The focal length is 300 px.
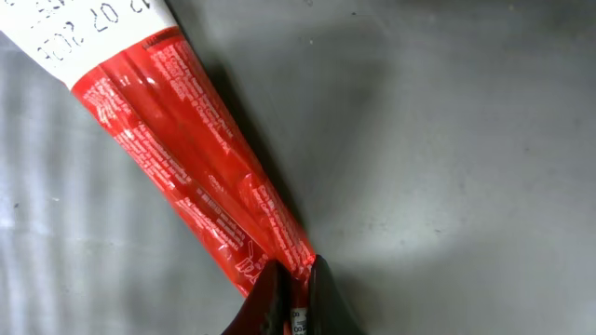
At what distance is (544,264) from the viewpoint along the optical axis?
0.318 feet

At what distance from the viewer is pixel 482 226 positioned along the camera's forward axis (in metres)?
0.093

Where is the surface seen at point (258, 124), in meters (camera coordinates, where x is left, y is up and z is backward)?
(0.011, 0.012, -0.084)

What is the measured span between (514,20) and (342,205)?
0.216 feet

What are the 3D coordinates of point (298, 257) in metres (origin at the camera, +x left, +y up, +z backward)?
(0.000, -0.026, -0.089)

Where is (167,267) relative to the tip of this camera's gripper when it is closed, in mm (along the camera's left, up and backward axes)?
(43, 1, -4)

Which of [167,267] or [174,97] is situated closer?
[174,97]

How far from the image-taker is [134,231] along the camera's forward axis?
9.6cm

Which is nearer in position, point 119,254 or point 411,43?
point 411,43

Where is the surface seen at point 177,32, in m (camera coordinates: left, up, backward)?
(0.031, 0.035, -0.076)

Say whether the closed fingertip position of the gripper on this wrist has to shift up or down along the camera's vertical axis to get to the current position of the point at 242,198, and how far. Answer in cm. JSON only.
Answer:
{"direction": "up", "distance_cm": 2.5}

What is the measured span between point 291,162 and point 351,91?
0.085 ft

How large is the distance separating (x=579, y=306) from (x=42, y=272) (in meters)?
0.182

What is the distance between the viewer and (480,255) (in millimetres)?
96

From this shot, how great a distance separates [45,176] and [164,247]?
0.041 metres

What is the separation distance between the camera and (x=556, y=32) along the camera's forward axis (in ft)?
0.250

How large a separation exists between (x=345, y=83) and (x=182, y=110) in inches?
1.72

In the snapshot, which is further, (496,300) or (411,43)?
(496,300)

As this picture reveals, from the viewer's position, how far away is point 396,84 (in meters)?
0.081

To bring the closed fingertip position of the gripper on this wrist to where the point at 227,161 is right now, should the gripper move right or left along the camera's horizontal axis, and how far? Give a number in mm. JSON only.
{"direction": "left", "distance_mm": 18}

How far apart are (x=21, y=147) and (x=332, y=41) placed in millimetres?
94

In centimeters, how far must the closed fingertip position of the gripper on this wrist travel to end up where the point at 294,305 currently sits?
0.9

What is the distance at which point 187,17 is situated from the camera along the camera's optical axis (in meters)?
0.077

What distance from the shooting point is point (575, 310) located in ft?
0.335

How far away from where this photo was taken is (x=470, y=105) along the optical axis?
0.082 meters
